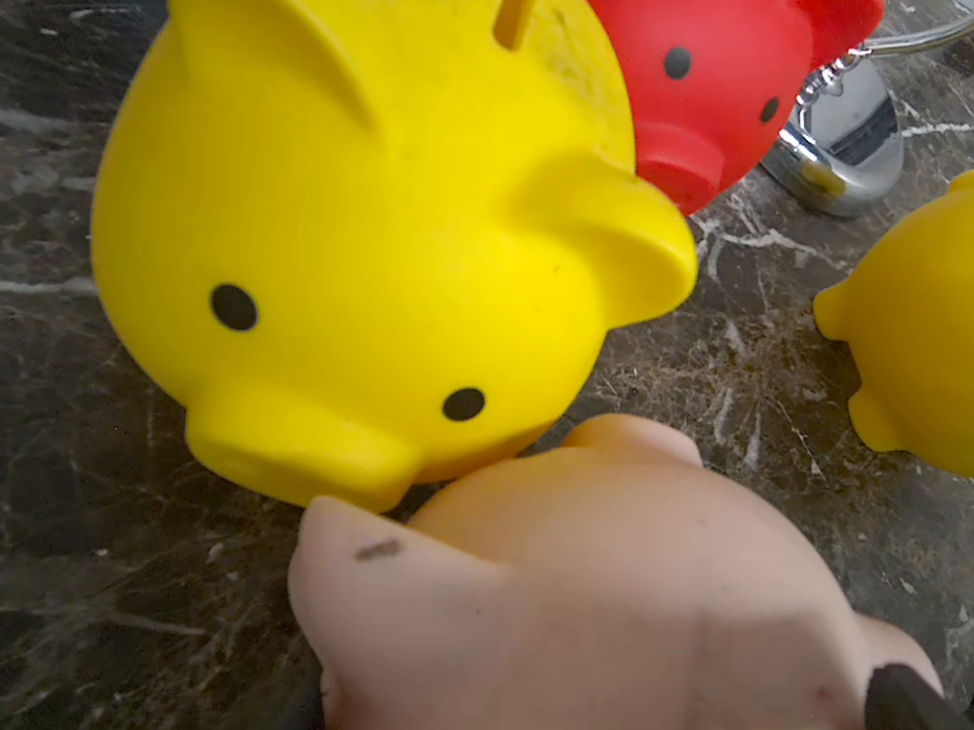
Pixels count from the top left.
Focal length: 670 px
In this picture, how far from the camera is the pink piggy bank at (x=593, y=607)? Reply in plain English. The camera is separated from the pink piggy bank at (x=593, y=607) by 9.0 cm.
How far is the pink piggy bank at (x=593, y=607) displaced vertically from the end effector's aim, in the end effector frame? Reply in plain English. Relative to where the jaws point in the wrist view, the pink piggy bank at (x=593, y=607) is 1.6 cm up.
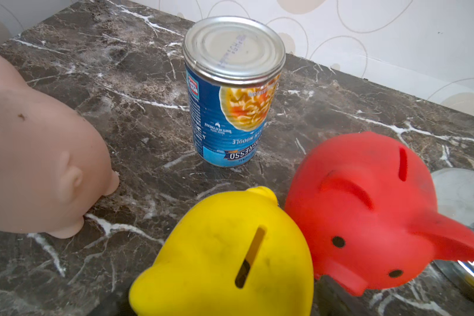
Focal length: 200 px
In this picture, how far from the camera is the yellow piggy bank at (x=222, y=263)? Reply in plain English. The camera is separated from the yellow piggy bank at (x=222, y=263) by 9.3 cm.
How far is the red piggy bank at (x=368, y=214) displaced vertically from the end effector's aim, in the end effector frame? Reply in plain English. Relative to where the jaws point in the wrist view, the red piggy bank at (x=368, y=214) is 1.7 cm up.
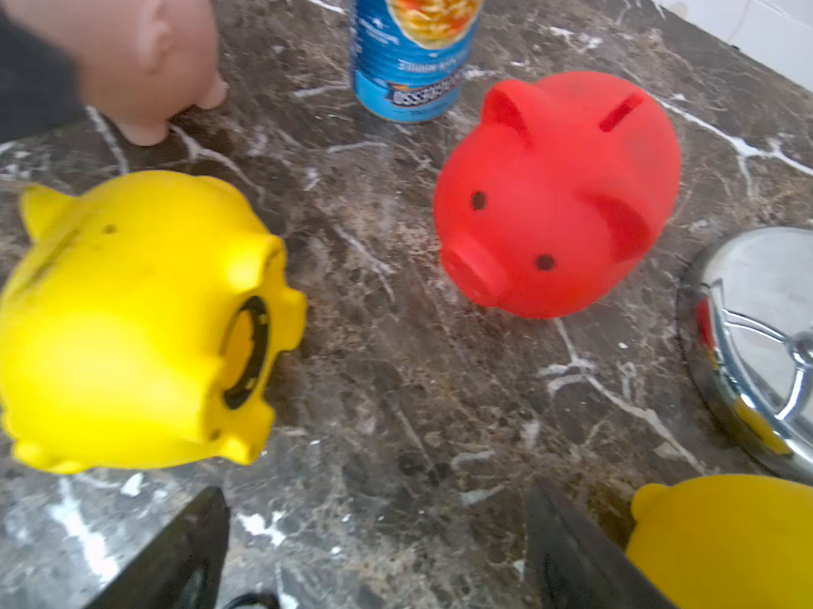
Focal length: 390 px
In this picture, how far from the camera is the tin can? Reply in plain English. The camera is separated from the tin can by 21.8 cm.
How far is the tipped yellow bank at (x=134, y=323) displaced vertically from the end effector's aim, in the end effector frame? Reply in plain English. Relative to where the jaws point in the wrist view, the tipped yellow bank at (x=134, y=323) is 2.2 cm up.
